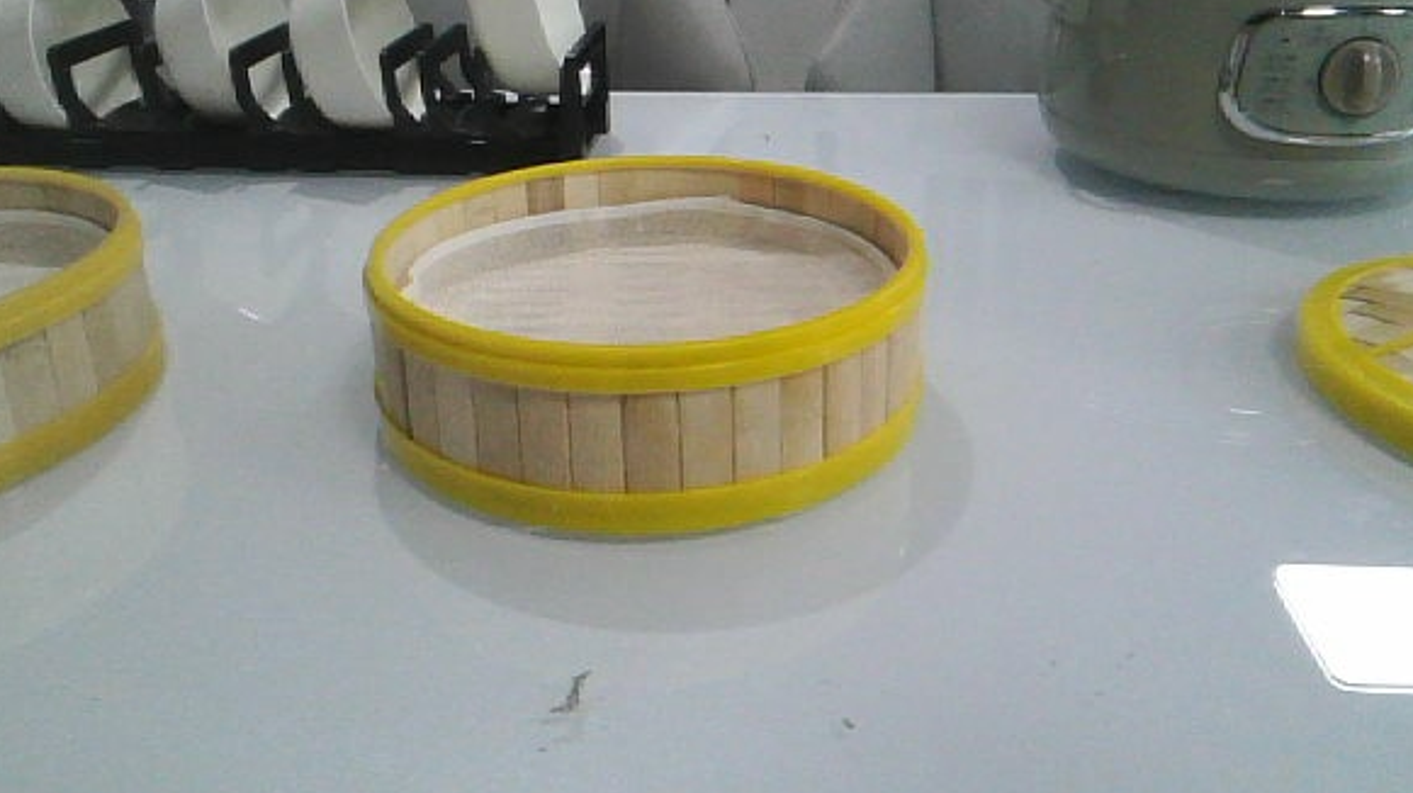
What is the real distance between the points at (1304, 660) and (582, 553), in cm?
22.4
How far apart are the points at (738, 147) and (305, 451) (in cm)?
46.0
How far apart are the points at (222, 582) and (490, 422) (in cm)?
9.9
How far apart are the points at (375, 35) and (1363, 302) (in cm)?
63.5
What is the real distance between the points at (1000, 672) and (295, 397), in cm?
31.1
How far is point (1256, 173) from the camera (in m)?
0.659
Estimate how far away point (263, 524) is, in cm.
41.7
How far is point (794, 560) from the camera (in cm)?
39.7
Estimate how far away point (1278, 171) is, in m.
0.655
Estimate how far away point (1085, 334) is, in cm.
55.3
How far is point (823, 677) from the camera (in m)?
0.346
